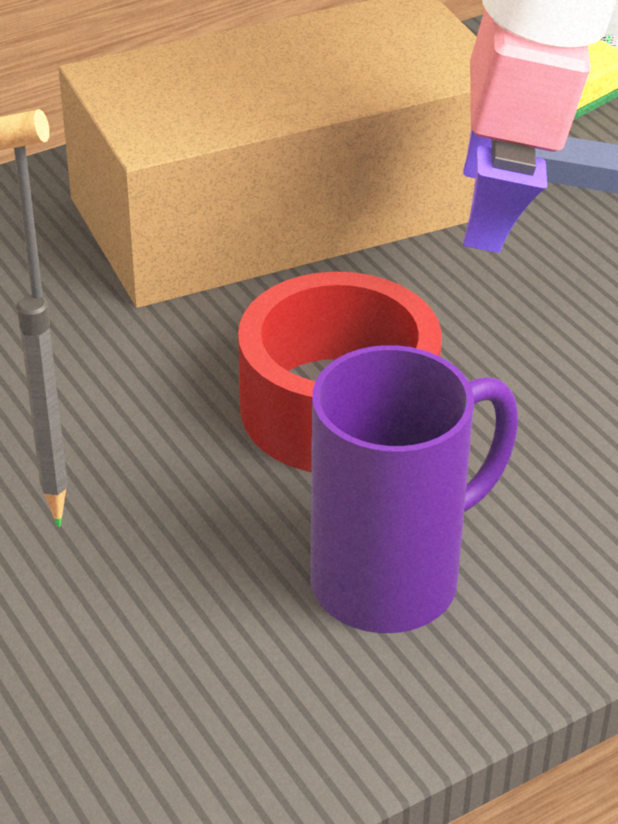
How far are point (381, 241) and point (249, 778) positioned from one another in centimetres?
36.9

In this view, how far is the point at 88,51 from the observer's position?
2623 millimetres

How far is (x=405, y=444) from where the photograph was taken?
2.576 feet

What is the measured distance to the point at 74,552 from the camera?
811mm

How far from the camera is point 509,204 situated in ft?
2.692

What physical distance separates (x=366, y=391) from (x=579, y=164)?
1.051 ft

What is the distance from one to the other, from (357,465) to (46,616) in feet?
0.544

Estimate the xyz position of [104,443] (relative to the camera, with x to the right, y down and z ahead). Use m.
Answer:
(-0.100, 0.015, 0.866)

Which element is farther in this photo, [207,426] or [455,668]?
[207,426]

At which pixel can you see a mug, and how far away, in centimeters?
(396, 492), 71.9 centimeters

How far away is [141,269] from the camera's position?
93.0 centimetres

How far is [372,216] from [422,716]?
0.330m

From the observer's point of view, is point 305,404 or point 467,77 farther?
point 467,77

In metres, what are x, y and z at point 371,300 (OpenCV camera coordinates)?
(0.031, -0.056, 0.885)

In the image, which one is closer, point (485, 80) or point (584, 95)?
point (485, 80)

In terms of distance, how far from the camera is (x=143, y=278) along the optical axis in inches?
36.78

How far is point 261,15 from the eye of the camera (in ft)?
8.876

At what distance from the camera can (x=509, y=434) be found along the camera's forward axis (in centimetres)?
78.6
